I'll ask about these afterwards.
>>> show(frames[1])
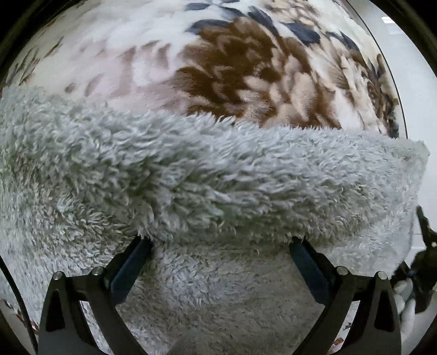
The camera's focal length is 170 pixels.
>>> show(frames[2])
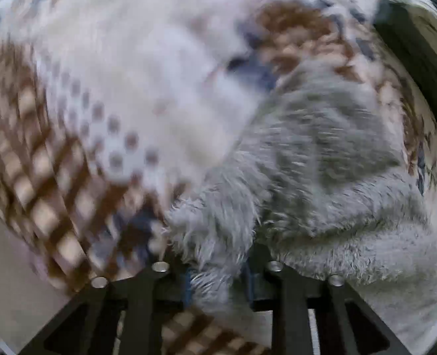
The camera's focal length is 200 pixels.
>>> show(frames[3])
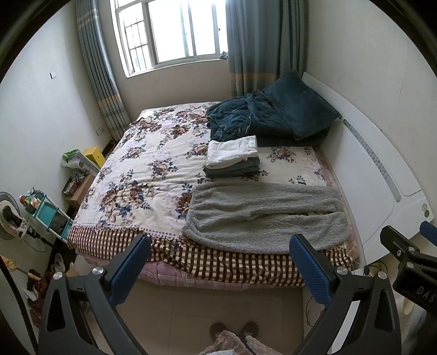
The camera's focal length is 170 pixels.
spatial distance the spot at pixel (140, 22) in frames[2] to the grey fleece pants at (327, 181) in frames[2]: 18.9 centimeters.
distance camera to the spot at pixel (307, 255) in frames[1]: 7.9 centimeters.
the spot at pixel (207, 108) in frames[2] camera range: 13.7 centimeters.
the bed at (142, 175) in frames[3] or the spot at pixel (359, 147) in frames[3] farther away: The bed at (142, 175) in frames[3].
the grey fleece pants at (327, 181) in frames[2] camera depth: 12.5 centimeters.
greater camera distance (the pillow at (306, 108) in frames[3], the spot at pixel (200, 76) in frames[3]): The spot at pixel (200, 76) in frames[3].
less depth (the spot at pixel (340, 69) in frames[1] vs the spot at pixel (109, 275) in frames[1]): The spot at pixel (109, 275) in frames[1].
